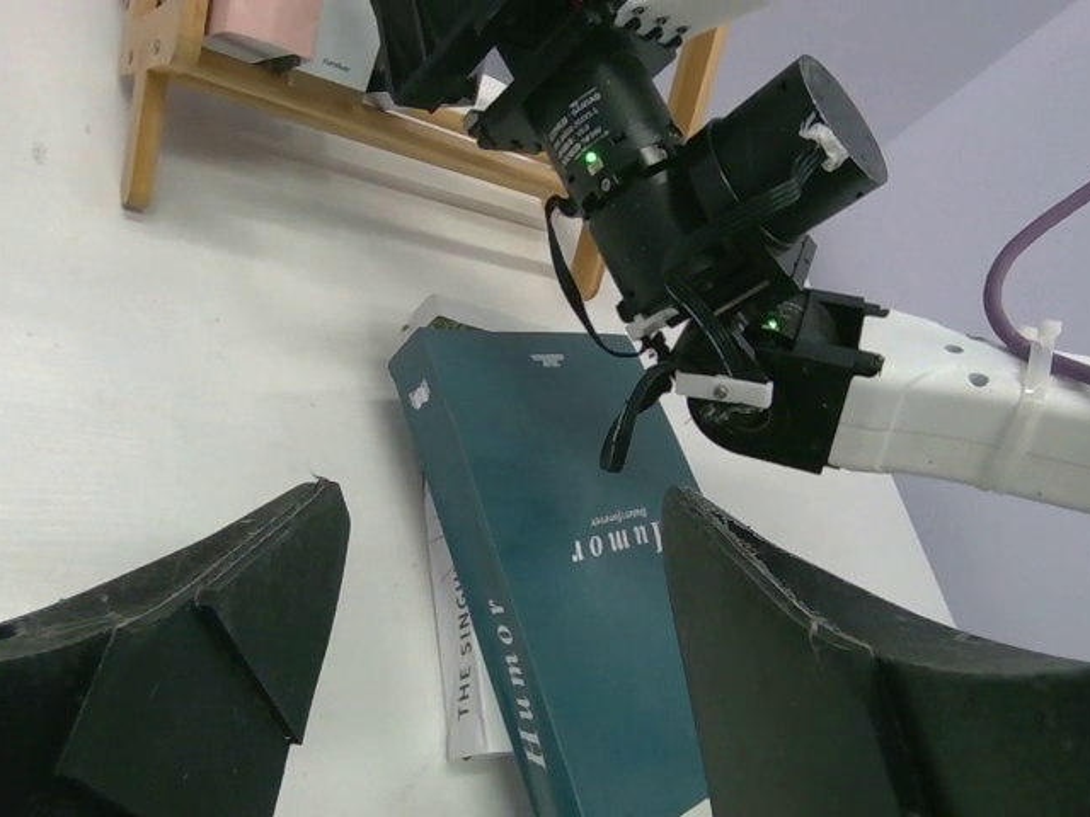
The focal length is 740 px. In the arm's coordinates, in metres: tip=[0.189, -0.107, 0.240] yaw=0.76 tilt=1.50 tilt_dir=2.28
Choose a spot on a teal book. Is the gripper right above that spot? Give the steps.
Teal book: at (511, 395)
Spot straight below the gripper: (194, 713)
Offset right in the picture ≈ 0.110 m
Offset up in the picture ≈ 0.170 m
Picture right, in the arm's axes = (cos(yaw), sin(yaw)) = (cos(0.76), sin(0.76)) = (0.725, 0.689)
Picture up, in the arm's axes = (-sin(yaw), cos(yaw)) = (-0.689, 0.725)
Move = offset right * picture right + offset up * picture up = 0.110 * (0.725, 0.689) + 0.170 * (-0.689, 0.725) = (-0.037, 0.199) m
New position = tip + move = (0.189, -0.107) + (-0.037, 0.199) = (0.152, 0.092) m
Distance to move = sqrt((-0.037)^2 + 0.199^2) = 0.202 m
Lined up (within 0.02 m)? 0.202 >= 0.02, so no
